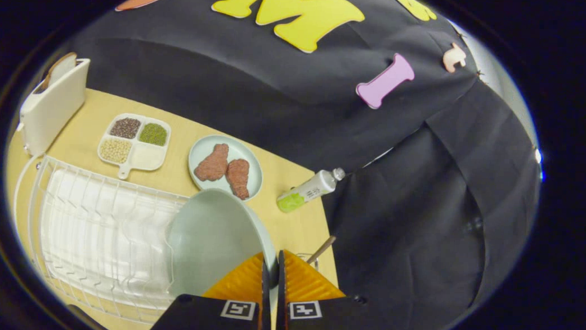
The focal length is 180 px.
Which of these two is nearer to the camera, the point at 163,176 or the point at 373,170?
the point at 163,176

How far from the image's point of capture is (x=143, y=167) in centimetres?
27.8

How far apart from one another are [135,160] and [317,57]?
578 millimetres

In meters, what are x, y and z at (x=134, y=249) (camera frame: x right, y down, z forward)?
(-0.265, 0.155, 0.177)

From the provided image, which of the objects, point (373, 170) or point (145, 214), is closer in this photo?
point (145, 214)

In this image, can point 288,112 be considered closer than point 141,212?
No

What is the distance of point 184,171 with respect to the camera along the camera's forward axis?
0.360 m

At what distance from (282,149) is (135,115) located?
23.02 inches

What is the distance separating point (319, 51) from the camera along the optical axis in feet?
1.429

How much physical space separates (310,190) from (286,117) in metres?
0.342

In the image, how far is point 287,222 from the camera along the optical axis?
19.59 inches

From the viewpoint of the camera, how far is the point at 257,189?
465 mm

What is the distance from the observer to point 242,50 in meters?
0.386

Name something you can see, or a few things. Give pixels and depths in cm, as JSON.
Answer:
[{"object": "spoon handle", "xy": [323, 248], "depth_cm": 31.9}, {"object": "wood bench", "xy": [299, 227], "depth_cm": 51.9}]

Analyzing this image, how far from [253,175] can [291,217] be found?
183 mm

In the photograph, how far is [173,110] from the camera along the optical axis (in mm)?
476

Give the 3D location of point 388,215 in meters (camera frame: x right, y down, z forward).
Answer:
(0.493, 0.276, 0.789)

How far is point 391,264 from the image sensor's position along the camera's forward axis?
661 mm
